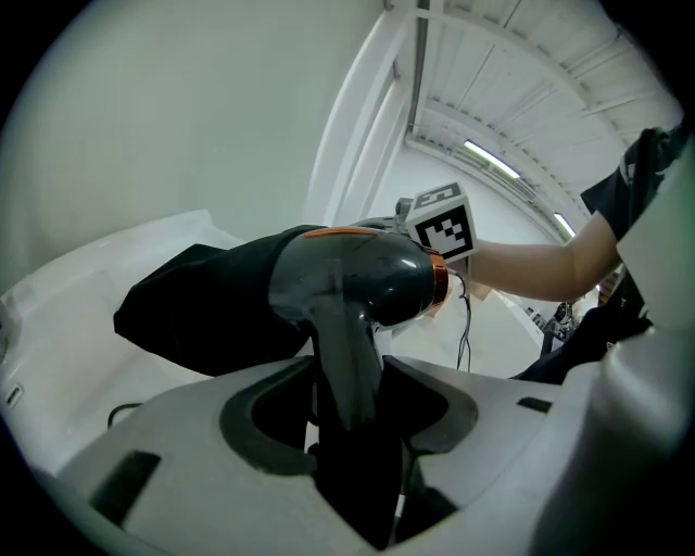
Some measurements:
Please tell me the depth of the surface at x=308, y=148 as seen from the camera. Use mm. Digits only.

746

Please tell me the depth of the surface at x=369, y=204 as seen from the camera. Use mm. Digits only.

2510

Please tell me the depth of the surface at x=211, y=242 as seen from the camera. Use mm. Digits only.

303

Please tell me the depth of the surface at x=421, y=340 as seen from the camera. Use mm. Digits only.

1902

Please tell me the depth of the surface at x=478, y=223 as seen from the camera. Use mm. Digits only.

2894

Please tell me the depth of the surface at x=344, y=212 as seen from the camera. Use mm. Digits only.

1892

